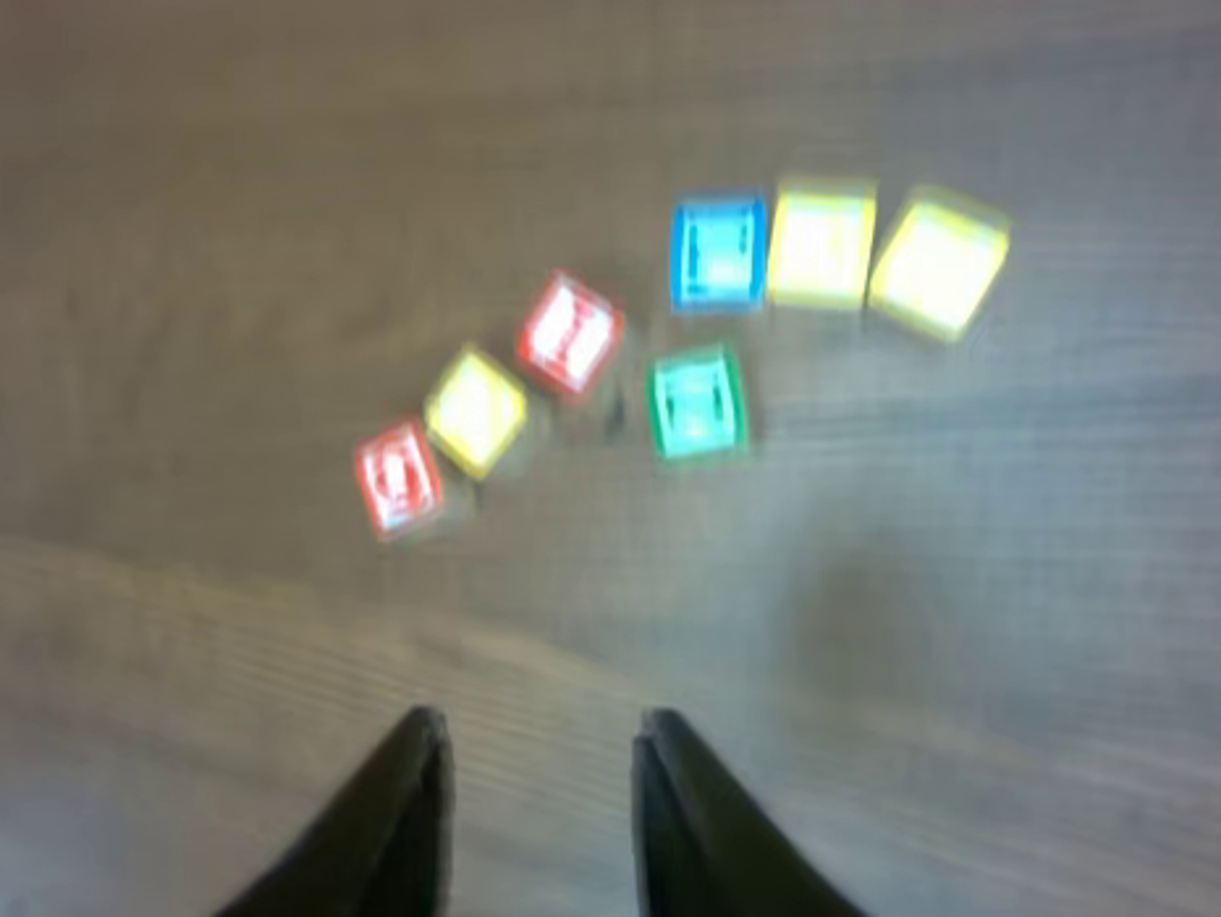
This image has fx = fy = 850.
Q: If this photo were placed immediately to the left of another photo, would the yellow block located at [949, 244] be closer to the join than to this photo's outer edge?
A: Yes
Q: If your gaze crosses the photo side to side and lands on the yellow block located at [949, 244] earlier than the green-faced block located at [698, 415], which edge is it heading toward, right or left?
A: Left
